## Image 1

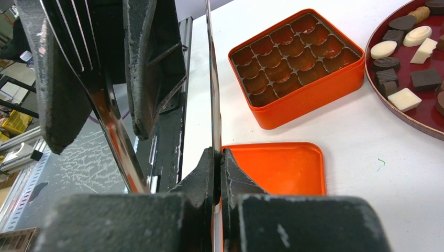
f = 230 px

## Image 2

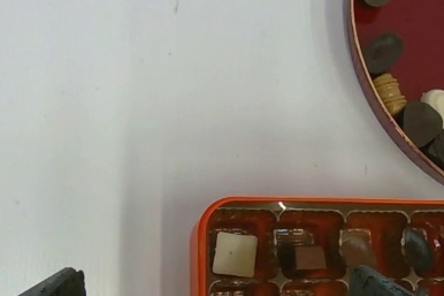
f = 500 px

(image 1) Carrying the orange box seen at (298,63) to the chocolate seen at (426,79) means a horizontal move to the right in the frame.
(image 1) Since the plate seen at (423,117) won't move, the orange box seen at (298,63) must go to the right in the image to meet it.
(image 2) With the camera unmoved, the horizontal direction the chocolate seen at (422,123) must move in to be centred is left.
